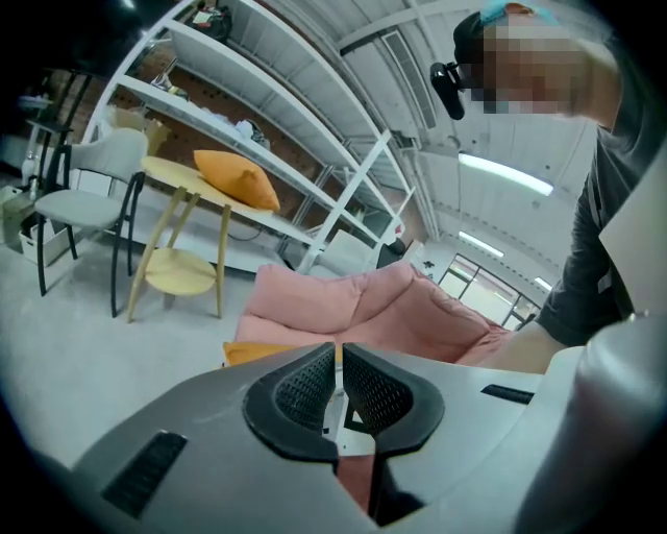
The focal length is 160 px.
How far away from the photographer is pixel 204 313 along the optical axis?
2.549 feet

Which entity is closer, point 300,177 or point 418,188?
point 300,177

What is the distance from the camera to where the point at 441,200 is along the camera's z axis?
3.374 meters

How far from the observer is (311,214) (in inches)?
80.58

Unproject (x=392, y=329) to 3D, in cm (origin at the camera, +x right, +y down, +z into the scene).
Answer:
(22.5, 26.0, 61.5)

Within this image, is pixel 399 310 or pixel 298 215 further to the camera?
pixel 298 215

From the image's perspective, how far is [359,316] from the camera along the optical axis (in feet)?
2.149

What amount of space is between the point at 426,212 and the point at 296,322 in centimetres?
430.3

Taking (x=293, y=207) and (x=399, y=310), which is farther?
(x=293, y=207)

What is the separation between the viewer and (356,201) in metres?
2.407

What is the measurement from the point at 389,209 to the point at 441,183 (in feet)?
6.441

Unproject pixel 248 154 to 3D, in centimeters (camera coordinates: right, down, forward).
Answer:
(-84.4, -105.4, 118.2)

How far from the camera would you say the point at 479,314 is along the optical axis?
0.494m

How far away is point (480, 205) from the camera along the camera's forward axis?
2.451m

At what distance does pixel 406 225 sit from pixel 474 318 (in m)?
3.939

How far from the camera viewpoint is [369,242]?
238.1 centimetres

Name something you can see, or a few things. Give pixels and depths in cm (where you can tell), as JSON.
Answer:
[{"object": "white rack", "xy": [312, 156], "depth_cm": 165.0}, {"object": "gray chair", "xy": [98, 198]}, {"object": "round wooden table", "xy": [198, 188], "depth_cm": 33.5}]

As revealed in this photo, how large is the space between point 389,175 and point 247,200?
213.6cm
